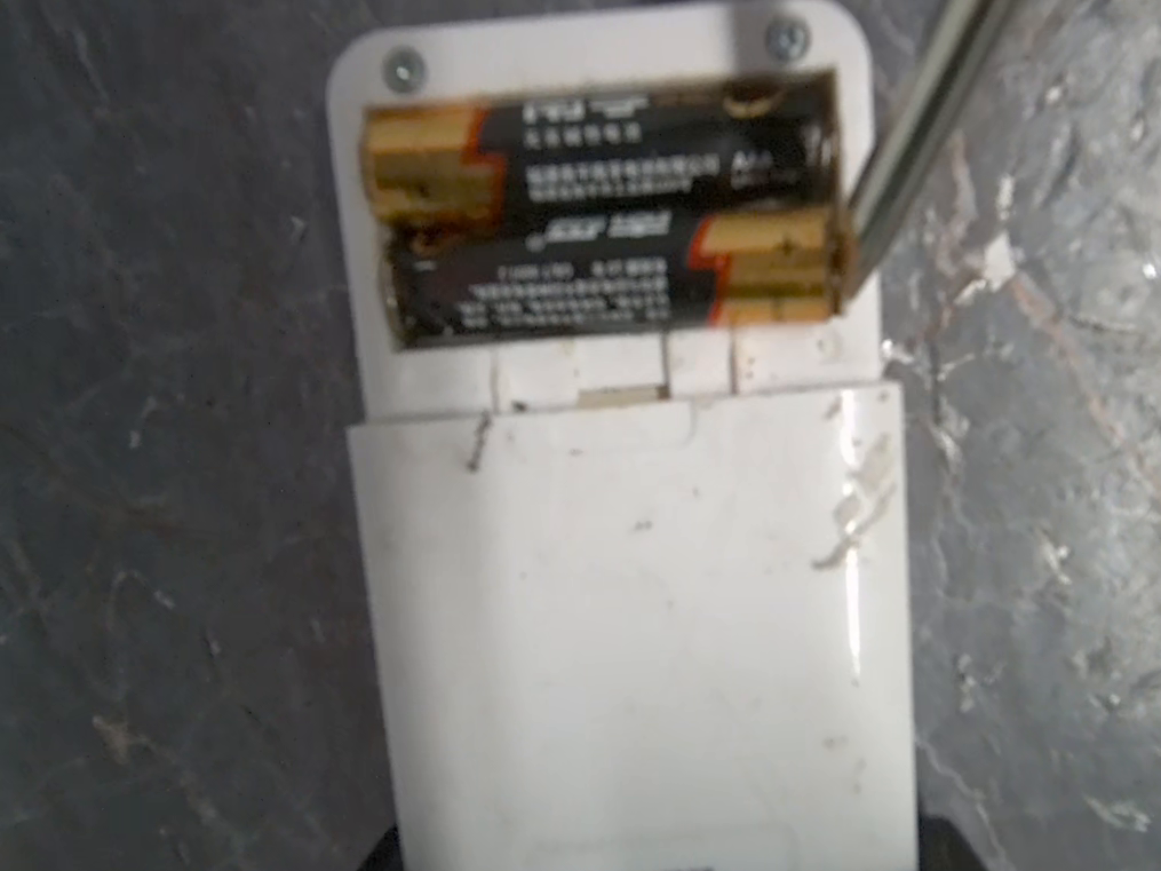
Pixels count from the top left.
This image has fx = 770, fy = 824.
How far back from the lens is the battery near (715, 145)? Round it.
Roughly 7 centimetres
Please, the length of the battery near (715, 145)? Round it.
Roughly 5 centimetres
